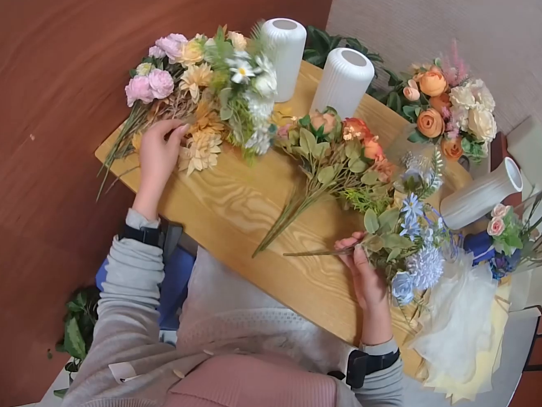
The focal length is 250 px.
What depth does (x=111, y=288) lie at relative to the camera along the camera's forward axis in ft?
1.048

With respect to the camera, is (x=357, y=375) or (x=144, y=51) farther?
(x=144, y=51)

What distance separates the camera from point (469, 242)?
1.659ft

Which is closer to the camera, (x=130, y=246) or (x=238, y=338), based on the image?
(x=130, y=246)

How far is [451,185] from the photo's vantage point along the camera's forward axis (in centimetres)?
57.4

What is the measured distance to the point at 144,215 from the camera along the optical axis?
0.352 meters

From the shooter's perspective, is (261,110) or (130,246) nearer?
(130,246)

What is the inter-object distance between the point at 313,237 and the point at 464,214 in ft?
1.302

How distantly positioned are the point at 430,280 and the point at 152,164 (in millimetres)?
451

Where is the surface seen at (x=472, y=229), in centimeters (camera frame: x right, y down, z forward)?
(54.6, 6.9, 51.4)

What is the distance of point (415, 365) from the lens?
39.5cm

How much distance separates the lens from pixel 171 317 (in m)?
0.656

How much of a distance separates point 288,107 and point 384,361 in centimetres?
59.3

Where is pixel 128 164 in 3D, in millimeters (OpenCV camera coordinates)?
(-314, -87, 490)

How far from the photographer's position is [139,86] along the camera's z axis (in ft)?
1.328

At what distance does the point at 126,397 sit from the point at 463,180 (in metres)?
0.862

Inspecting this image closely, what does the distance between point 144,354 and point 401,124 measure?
0.773 meters

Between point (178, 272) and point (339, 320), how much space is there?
45.4cm

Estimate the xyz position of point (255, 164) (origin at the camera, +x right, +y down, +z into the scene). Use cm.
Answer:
(-3.0, -8.0, 51.3)

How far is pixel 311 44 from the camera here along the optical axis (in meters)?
1.192

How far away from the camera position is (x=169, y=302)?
65.0 cm
